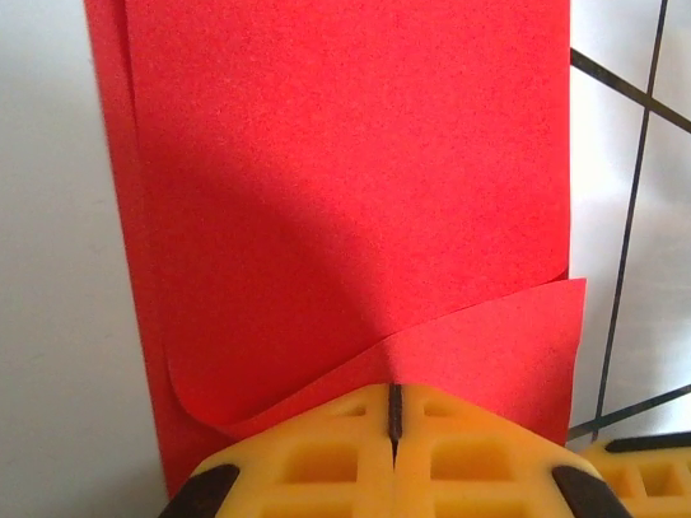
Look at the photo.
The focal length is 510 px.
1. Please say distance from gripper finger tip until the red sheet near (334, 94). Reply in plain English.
The gap from the gripper tips to the red sheet is around 58mm.
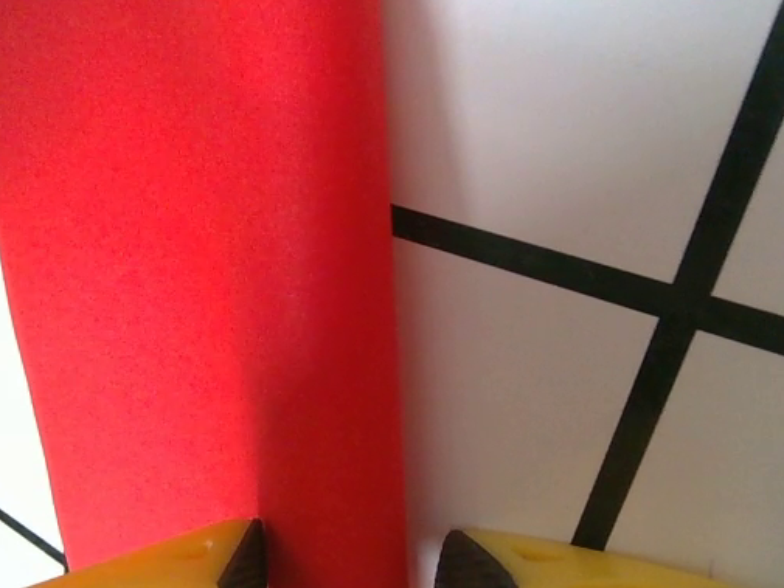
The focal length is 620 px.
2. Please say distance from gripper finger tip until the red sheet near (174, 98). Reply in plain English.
The gap from the gripper tips to the red sheet is around 69mm.
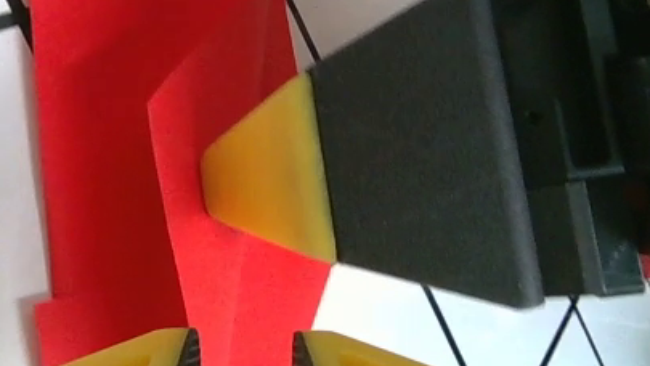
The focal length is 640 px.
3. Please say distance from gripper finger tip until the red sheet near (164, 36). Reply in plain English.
The gap from the gripper tips to the red sheet is around 109mm.
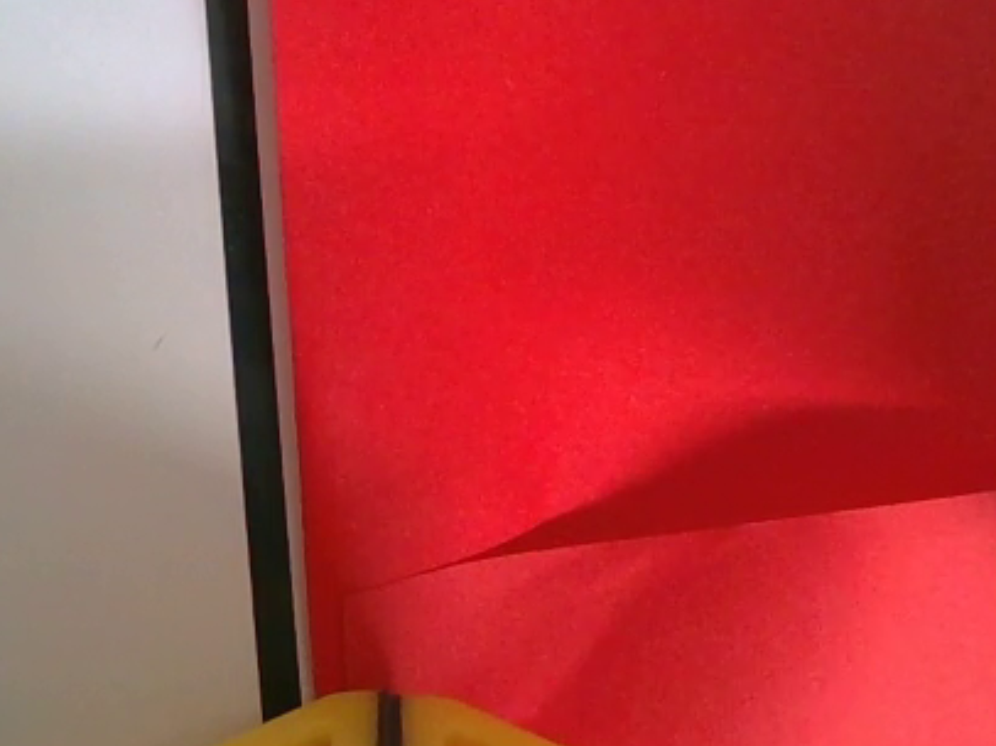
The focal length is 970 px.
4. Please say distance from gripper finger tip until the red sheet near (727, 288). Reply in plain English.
The gap from the gripper tips to the red sheet is around 62mm.
